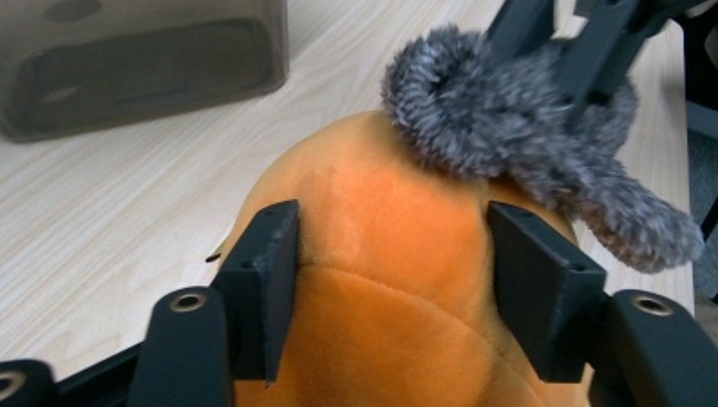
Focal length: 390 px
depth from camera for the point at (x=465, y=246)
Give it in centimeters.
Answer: approximately 9 centimeters
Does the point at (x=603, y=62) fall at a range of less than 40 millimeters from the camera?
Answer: no
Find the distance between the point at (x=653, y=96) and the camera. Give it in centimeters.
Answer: approximately 29 centimeters
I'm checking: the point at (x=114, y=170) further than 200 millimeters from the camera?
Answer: yes
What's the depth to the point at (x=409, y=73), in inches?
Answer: approximately 4 inches
